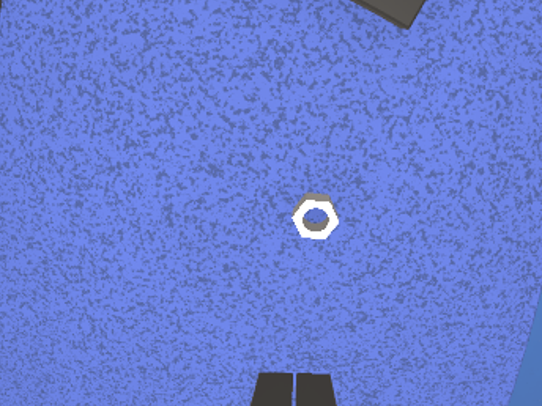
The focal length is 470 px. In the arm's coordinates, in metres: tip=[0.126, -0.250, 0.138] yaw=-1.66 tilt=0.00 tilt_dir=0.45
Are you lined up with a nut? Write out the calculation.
Nut: pixel (319, 227)
Going straight down, the gripper lands at: (299, 230)
Error right in the image ≈ 0.009 m
Error up in the image ≈ -0.001 m
Image right, in the arm's axes = (cos(yaw), sin(yaw)) = (cos(-1.66), sin(-1.66)) = (-0.089, -0.996)
Image up, in the arm's axes = (-sin(yaw), cos(yaw)) = (0.996, -0.089)
Move = error right × image right + error up × image up = 0.009 × (-0.089, -0.996) + (-0.001) × (0.996, -0.089) = (-0.002, -0.009) m
New position = tip + move = (0.126, -0.250) + (-0.002, -0.009) = (0.124, -0.259) m
Length of the move = √((-0.002)² + (-0.009)²) = 0.009 m
Lined up (within 0.02 m)? 0.009 < 0.02, so yes
